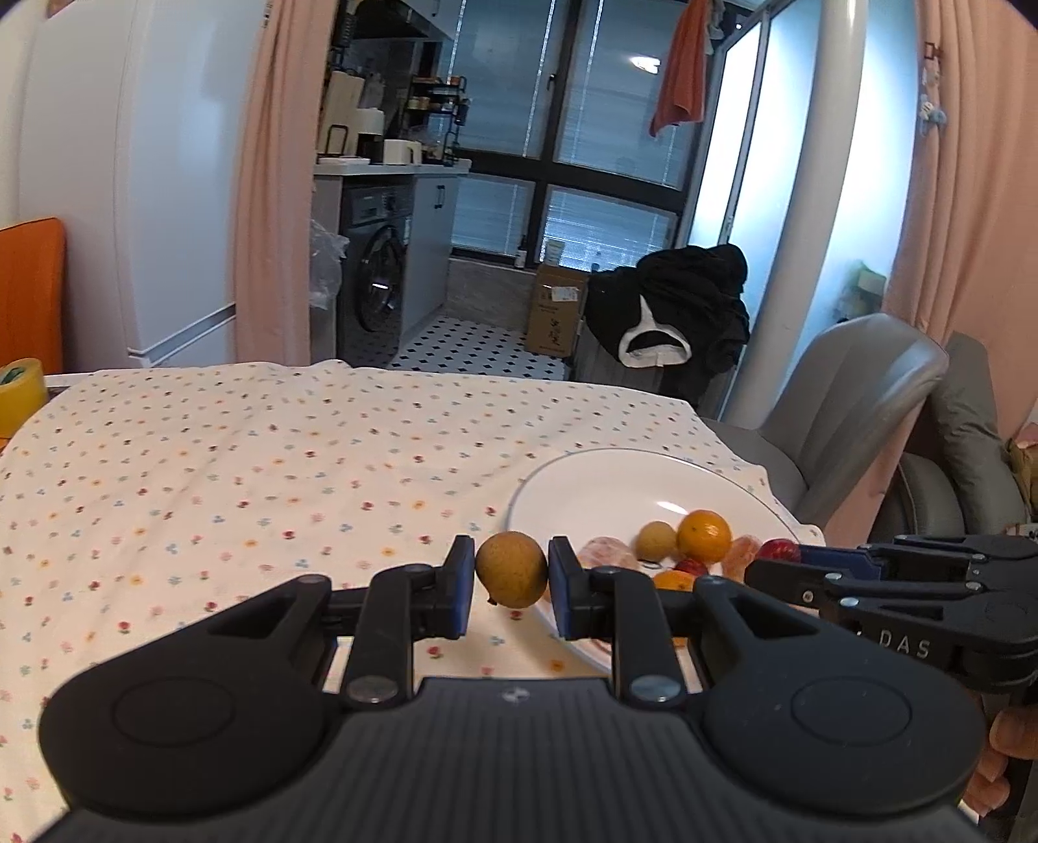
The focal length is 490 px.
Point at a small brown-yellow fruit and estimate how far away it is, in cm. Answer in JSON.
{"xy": [510, 560], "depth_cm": 14.2}
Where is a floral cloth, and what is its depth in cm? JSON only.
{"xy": [160, 498], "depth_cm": 26.8}
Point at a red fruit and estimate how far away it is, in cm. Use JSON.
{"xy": [780, 548], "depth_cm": 19.9}
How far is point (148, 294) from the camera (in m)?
0.711
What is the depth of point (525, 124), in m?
2.304
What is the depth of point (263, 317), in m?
1.069
